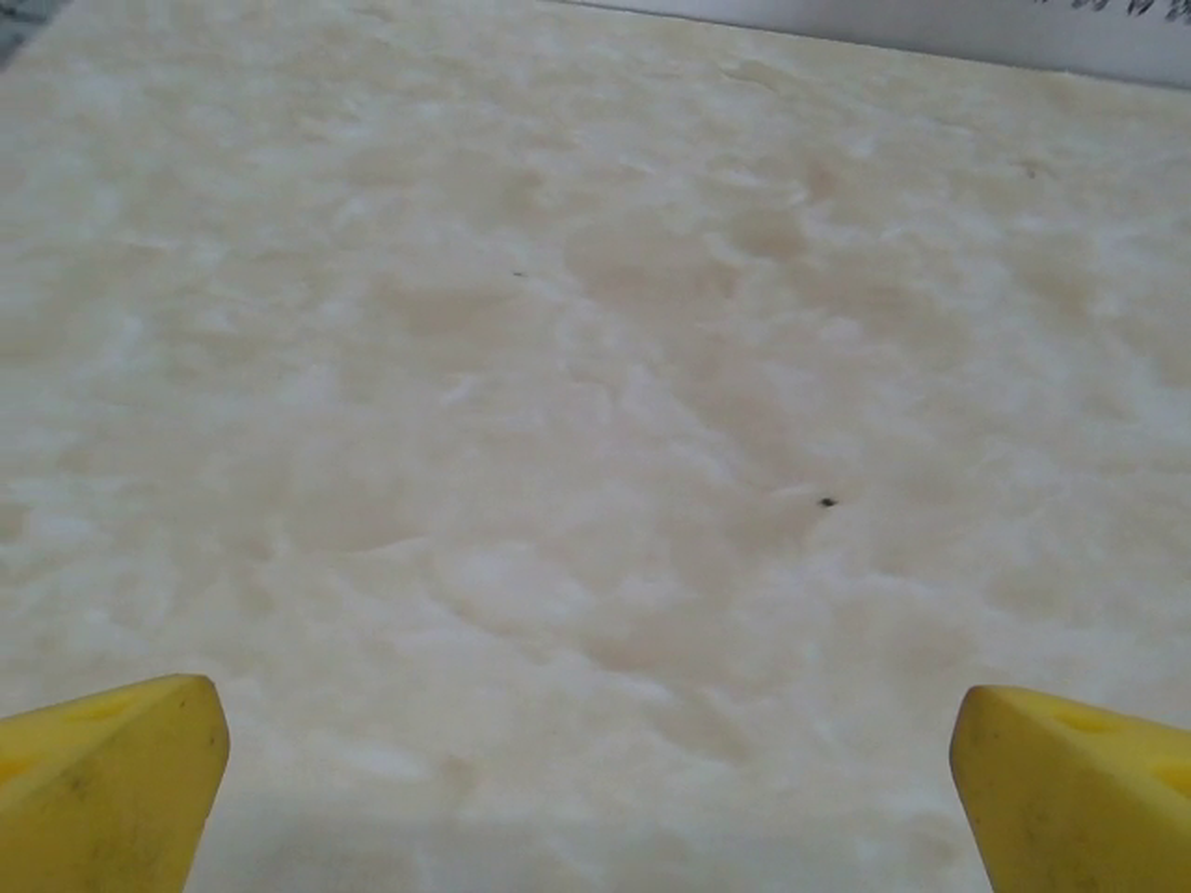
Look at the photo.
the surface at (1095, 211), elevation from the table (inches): 0.0
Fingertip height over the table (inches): 4.0
